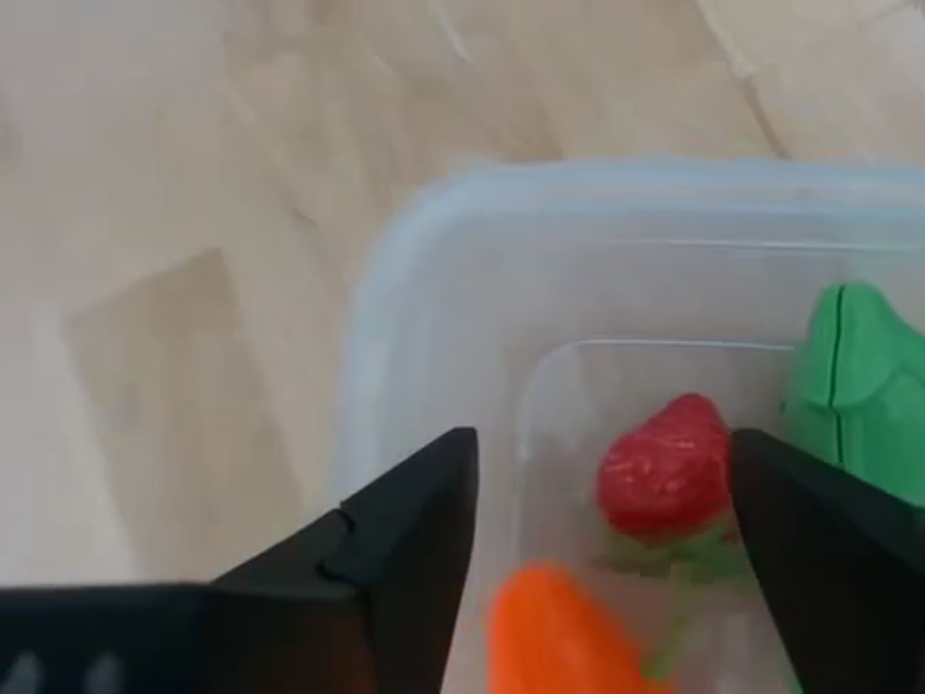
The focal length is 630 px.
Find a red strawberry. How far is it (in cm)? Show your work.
Position in the image: (665, 492)
Opposite edges: (637, 429), (702, 522)
Apparent size = √((702 − 637)² + (522 − 429)²) = 113 px
True size ≈ 2.2 cm
Depth = focal length × true size ÷ apparent size = 630 × 2.2 ÷ 113 = 12.3 cm
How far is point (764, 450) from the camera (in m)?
0.096
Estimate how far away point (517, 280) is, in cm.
15.6
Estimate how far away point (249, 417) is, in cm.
16.1
